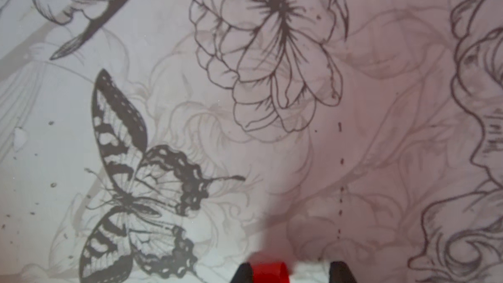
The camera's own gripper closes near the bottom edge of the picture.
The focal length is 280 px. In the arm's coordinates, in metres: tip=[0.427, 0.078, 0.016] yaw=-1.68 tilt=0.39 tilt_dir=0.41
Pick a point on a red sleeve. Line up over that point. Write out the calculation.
Red sleeve: pixel (271, 279)
Going straight down, the gripper lands at: (297, 267)
Error right in the picture ~ -0.009 m
Error up in the picture ~ -0.003 m
Picture right, in the arm's axes = (cos(yaw), sin(yaw)) = (cos(-1.68), sin(-1.68)) = (-0.109, -0.994)
Picture up, in the arm's axes = (-sin(yaw), cos(yaw)) = (0.994, -0.109)
Move = error right * picture right + error up * picture up = -0.009 * (-0.109, -0.994) + (-0.003) * (0.994, -0.109) = (-0.002, 0.009) m
Goal = tip + move = (0.427, 0.078) + (-0.002, 0.009) = (0.425, 0.087) m
Length of the move = sqrt((-0.002)**2 + 0.009**2) = 0.009 m
Lined up to begin with (within 0.02 m)? 0.009 < 0.02, so yes
